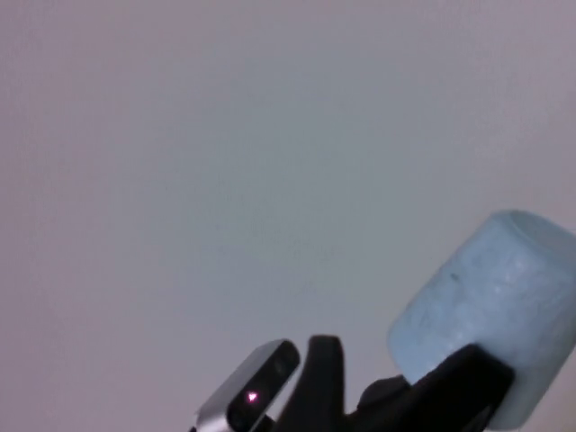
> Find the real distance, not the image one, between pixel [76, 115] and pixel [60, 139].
Around 18 millimetres
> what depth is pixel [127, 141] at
Around 327 millimetres
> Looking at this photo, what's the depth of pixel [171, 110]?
Around 321 millimetres
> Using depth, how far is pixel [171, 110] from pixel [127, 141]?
Around 33 millimetres
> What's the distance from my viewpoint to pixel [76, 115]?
Around 330 millimetres
